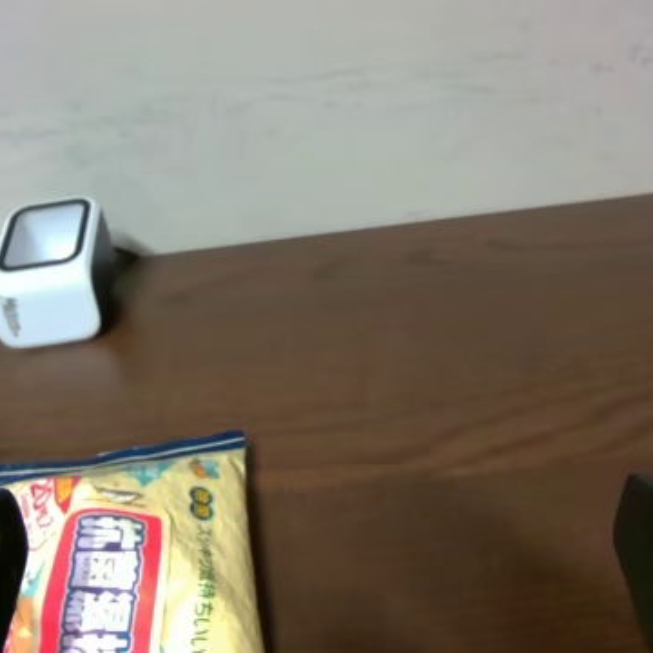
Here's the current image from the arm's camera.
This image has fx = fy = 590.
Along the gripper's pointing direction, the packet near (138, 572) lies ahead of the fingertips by 0.099 m.
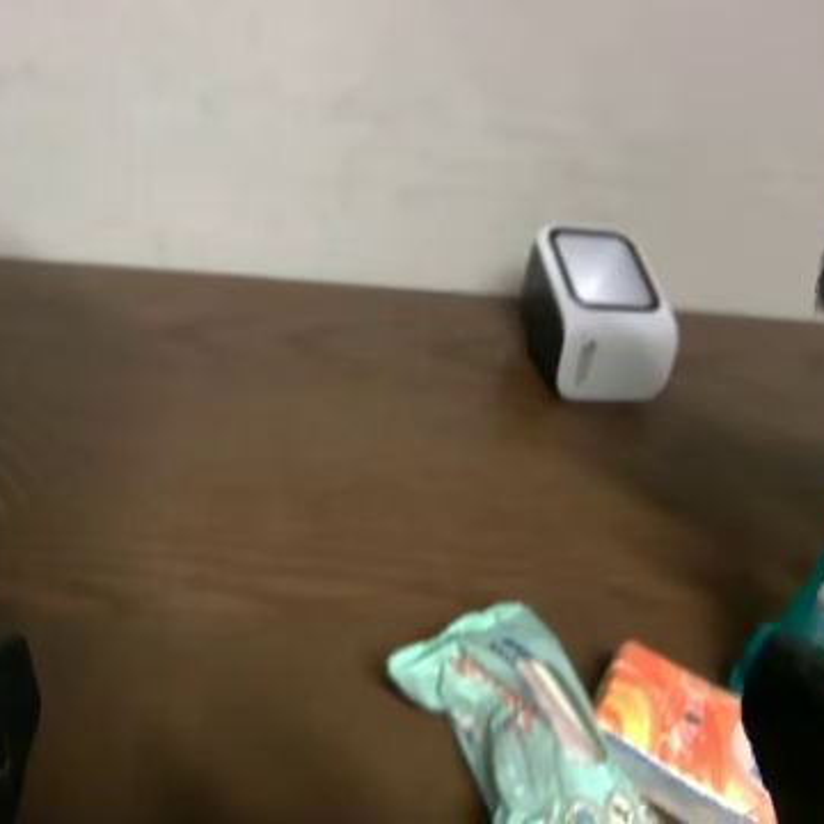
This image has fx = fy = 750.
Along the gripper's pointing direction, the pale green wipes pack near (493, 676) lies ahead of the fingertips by 0.139 m.
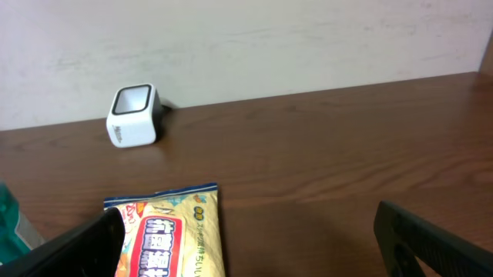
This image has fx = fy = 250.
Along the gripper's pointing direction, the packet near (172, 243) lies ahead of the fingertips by 0.099 m.
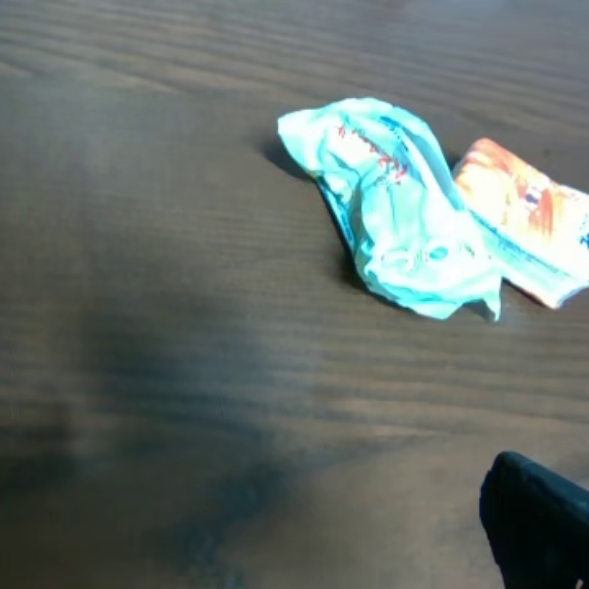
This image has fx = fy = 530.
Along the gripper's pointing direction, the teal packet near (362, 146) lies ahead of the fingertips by 0.159 m.
